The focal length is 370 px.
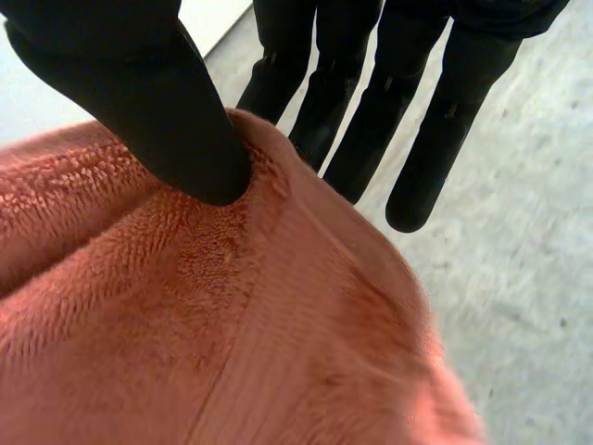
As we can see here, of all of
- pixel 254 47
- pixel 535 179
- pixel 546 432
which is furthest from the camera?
pixel 254 47

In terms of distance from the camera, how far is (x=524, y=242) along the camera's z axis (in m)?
0.598

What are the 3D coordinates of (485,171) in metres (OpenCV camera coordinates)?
(0.350, -0.088, 0.659)

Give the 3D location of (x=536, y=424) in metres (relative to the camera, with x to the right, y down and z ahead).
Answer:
(0.344, 0.290, 0.512)

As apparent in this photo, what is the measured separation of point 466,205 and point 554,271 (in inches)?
6.60

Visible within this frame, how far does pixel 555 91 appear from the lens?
0.674 metres

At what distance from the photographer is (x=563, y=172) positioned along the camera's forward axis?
61.9cm

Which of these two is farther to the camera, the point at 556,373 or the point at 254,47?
the point at 254,47

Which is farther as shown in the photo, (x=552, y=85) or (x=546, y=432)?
(x=552, y=85)

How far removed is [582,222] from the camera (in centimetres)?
58.4

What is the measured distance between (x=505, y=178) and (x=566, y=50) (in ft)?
0.978

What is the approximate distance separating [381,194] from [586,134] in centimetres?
36.6

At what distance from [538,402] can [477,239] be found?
253 mm

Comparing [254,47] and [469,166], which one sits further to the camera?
[254,47]

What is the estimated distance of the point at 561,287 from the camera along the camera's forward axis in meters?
0.561

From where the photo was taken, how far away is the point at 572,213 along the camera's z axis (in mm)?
594

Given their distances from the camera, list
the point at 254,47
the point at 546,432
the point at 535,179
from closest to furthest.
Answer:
the point at 546,432 < the point at 535,179 < the point at 254,47

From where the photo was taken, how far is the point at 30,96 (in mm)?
732

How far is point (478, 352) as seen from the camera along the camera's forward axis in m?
0.561

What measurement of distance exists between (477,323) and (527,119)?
390mm

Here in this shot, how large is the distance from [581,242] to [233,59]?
828 millimetres

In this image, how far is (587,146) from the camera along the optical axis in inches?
24.52

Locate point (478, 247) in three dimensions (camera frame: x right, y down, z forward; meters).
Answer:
(0.314, 0.047, 0.616)
